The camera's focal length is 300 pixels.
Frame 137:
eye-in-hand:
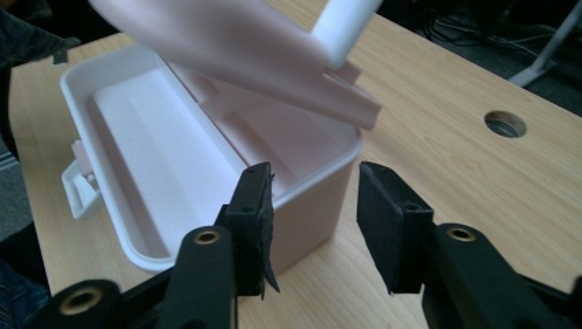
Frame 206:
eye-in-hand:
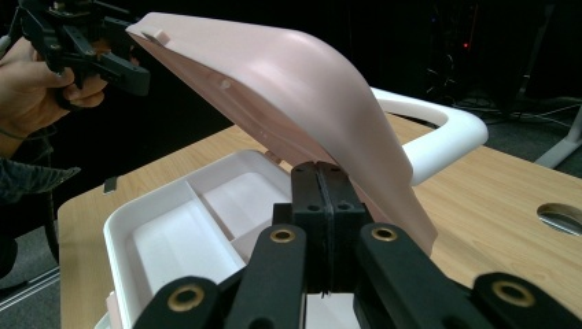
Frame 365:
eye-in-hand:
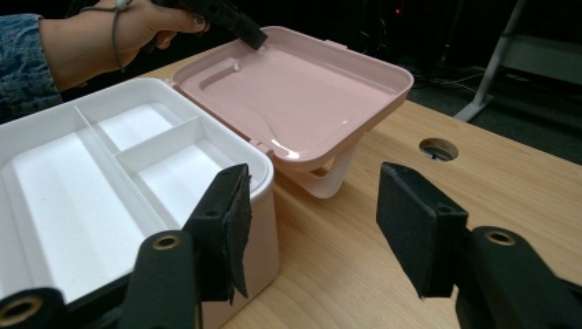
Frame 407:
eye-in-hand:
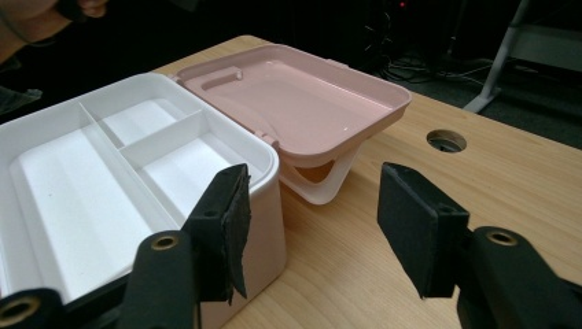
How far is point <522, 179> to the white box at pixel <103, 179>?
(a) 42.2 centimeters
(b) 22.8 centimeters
(a) 42.2 centimeters
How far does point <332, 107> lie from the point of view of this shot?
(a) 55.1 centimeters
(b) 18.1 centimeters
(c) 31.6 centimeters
(c) 31.6 centimeters
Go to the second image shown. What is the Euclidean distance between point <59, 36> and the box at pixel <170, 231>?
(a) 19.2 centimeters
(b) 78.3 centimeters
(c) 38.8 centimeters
(a) 19.2 centimeters
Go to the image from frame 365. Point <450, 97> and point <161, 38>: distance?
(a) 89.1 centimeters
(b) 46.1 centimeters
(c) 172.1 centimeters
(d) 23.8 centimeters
(c) 172.1 centimeters
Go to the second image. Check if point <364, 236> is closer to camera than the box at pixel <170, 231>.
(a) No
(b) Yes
(b) Yes
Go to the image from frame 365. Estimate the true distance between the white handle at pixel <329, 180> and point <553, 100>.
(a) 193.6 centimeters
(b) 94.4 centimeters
(a) 193.6 centimeters
